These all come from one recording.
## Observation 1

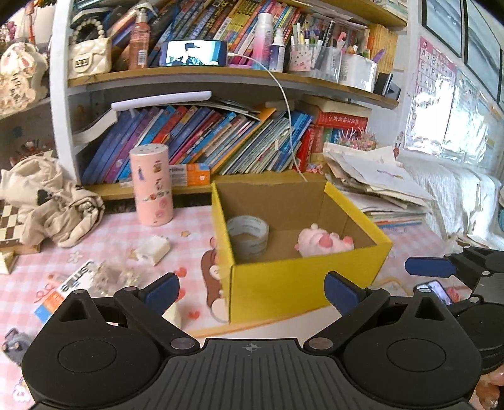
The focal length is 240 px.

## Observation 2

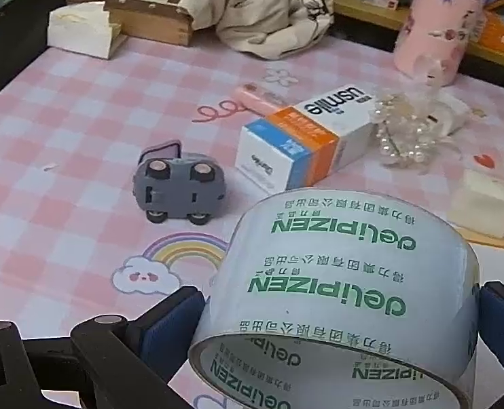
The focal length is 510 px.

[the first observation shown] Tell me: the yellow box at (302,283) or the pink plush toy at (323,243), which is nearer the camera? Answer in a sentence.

Of the two, the yellow box at (302,283) and the pink plush toy at (323,243), the one nearest the camera is the yellow box.

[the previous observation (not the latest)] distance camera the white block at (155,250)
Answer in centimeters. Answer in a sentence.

The z-distance from the camera to the white block at (155,250) is 38.4 centimeters.

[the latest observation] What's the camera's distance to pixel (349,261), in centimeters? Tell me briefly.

Looking through the camera, pixel (349,261) is about 11.4 centimeters away.

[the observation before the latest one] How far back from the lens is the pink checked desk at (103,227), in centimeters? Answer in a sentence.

The depth of the pink checked desk at (103,227) is 45.6 centimeters.

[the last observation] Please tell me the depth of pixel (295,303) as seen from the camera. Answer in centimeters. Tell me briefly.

The distance from the camera to pixel (295,303) is 11.0 centimeters.

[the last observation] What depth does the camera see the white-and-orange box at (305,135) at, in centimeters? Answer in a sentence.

The estimated depth of the white-and-orange box at (305,135) from the camera is 37.8 centimeters.

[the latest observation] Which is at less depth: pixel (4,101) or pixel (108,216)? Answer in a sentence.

Measured from the camera, the closer of pixel (4,101) and pixel (108,216) is pixel (108,216).

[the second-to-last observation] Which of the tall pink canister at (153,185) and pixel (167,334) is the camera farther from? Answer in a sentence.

Of the tall pink canister at (153,185) and pixel (167,334), the more distant from the viewpoint is the tall pink canister at (153,185).

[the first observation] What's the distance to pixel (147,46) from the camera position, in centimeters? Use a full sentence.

The distance between the camera and pixel (147,46) comes out to 37.1 centimeters.

